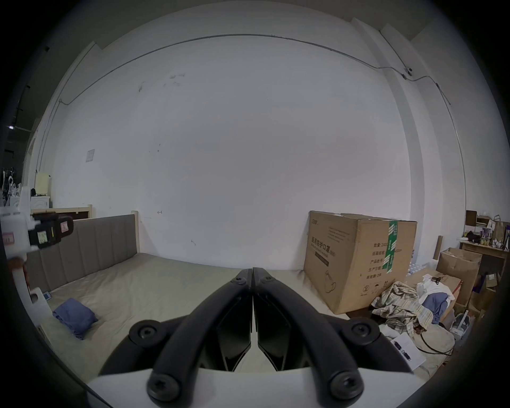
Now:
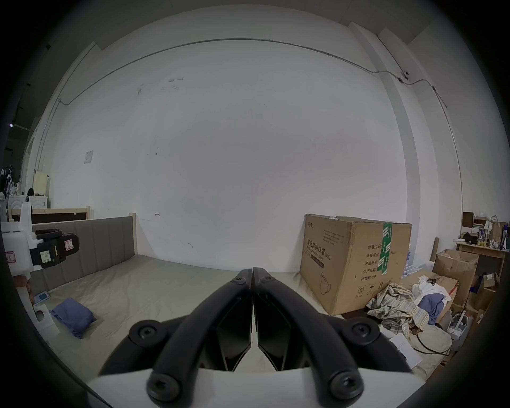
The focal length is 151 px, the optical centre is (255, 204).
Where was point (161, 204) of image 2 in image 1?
[163, 202]
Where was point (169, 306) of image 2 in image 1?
[171, 305]
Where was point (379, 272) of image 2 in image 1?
[384, 271]
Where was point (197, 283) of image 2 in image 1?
[200, 282]
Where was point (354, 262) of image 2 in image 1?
[359, 260]
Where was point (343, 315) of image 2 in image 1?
[347, 313]
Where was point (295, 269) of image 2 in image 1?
[299, 267]
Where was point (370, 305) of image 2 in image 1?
[374, 304]
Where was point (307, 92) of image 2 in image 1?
[310, 88]
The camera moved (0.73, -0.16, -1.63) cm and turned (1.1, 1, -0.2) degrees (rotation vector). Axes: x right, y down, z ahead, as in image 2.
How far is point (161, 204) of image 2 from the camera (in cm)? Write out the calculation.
Same point in image 1: (163, 202)
Lens distortion: too large to triangulate
Depth by eye: about 114.3 cm
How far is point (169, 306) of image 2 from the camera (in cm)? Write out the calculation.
Same point in image 1: (171, 305)
Lens distortion: too large to triangulate
Depth by eye: about 55.5 cm
